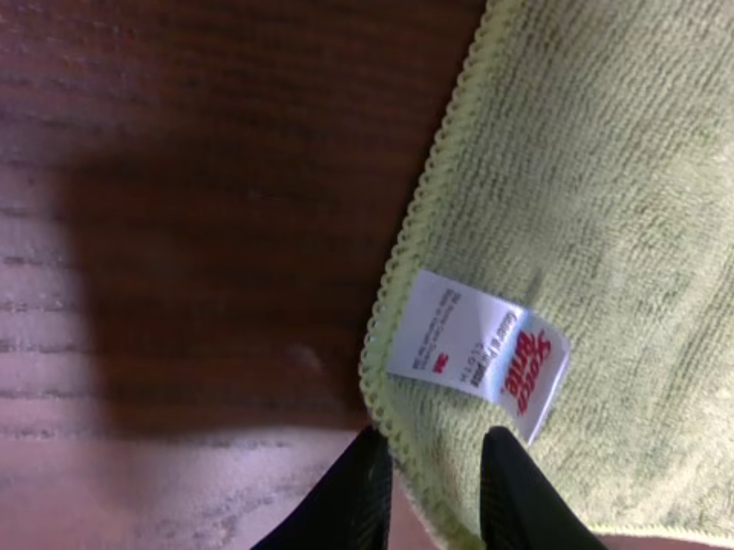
Q: how far left or right do the fingers have to go to be in line with the cloth at pixel (672, 167)
[a] 0.053 meters right [b] 0.053 meters left
A: a
Q: How far apart sideways are the gripper tips and the white tag at pixel (476, 346), and in what direction? Use m.
A: 0.010 meters right
Q: Along the gripper's pointing direction, would the white tag at pixel (476, 346) lie beyond a 0.04 meters advance?
[a] Yes [b] No
A: b
Q: What forward distance along the approach axis separates the fingertips from the cloth at pixel (672, 167)?
[a] 0.037 meters [b] 0.018 meters
A: a
